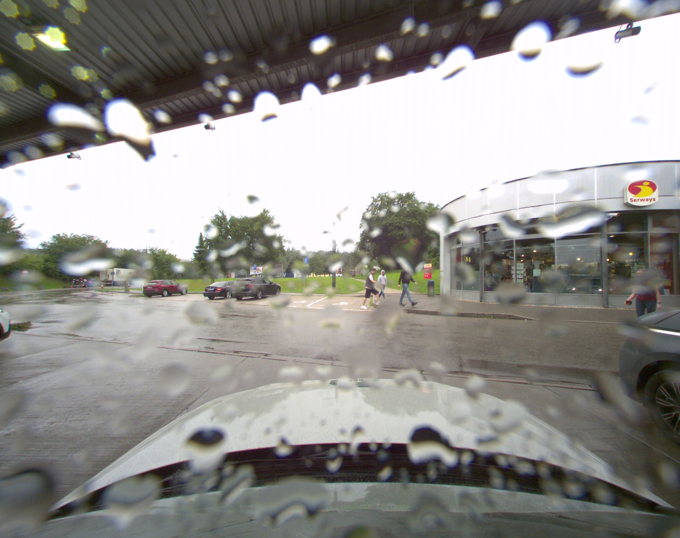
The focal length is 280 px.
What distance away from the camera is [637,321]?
2742mm

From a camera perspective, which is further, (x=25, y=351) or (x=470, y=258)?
(x=470, y=258)

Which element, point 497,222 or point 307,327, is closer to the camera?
point 307,327

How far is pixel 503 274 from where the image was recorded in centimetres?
1675

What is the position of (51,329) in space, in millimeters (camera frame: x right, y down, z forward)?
(-8985, 1853, 8989)

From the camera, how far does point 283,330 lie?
792cm

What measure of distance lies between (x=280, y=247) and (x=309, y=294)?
33499mm

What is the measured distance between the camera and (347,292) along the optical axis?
23.0 meters

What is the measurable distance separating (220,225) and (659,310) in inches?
2303

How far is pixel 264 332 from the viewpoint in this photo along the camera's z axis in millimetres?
7950

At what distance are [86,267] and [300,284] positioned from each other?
190ft

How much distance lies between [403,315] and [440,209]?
31.6ft

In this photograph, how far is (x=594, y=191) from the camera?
414 inches

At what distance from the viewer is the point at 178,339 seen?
7033mm

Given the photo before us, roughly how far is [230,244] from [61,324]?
149ft

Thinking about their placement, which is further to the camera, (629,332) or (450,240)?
(450,240)

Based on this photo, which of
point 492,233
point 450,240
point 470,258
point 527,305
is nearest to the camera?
point 527,305

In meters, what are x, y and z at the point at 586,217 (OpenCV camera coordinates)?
(10.33, -2.10, 11.42)

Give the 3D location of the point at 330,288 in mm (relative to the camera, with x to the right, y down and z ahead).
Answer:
(-890, 1805, 26349)

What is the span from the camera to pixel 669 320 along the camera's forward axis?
8.08ft

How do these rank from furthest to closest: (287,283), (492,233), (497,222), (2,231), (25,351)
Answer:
(2,231) → (287,283) → (492,233) → (497,222) → (25,351)

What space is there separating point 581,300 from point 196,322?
579 inches

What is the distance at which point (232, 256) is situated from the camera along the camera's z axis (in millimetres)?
51628
